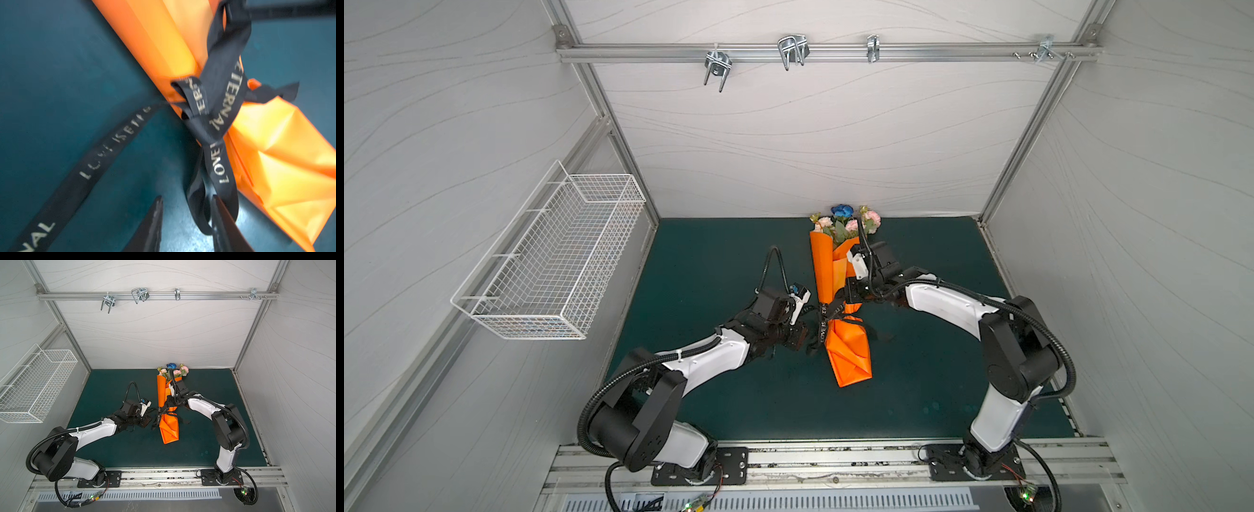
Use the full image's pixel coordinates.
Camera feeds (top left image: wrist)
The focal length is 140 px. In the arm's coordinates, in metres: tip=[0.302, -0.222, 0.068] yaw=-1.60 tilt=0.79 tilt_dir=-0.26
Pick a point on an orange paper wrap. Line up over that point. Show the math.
Orange paper wrap: pixel (161, 44)
Spot straight below the gripper: (172, 194)
Error right in the picture ~ -0.021 m
Error up in the picture ~ 0.128 m
Picture right, in the arm's axes = (cos(yaw), sin(yaw)) = (cos(-1.60), sin(-1.60)) = (-0.029, -1.000)
Picture up, in the arm's axes = (-sin(yaw), cos(yaw)) = (1.000, -0.029)
Move = error right * picture right + error up * picture up = -0.021 * (-0.029, -1.000) + 0.128 * (1.000, -0.029) = (0.129, 0.017) m
New position = tip + move = (0.302, -0.222) + (0.129, 0.017) = (0.431, -0.205) m
Length of the move = sqrt(0.129**2 + 0.017**2) = 0.130 m
Lined up to begin with (within 0.02 m)? 0.130 >= 0.02, so no
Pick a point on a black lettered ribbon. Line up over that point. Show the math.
Black lettered ribbon: pixel (217, 106)
Spot straight below the gripper: (172, 194)
Error right in the picture ~ 0.028 m
Error up in the picture ~ 0.070 m
Picture right, in the arm's axes = (cos(yaw), sin(yaw)) = (cos(-1.60), sin(-1.60)) = (-0.029, -1.000)
Picture up, in the arm's axes = (-sin(yaw), cos(yaw)) = (1.000, -0.029)
Move = error right * picture right + error up * picture up = 0.028 * (-0.029, -1.000) + 0.070 * (1.000, -0.029) = (0.069, -0.030) m
New position = tip + move = (0.302, -0.222) + (0.069, -0.030) = (0.371, -0.252) m
Length of the move = sqrt(0.069**2 + (-0.030)**2) = 0.075 m
Lined up to begin with (within 0.02 m)? 0.075 >= 0.02, so no
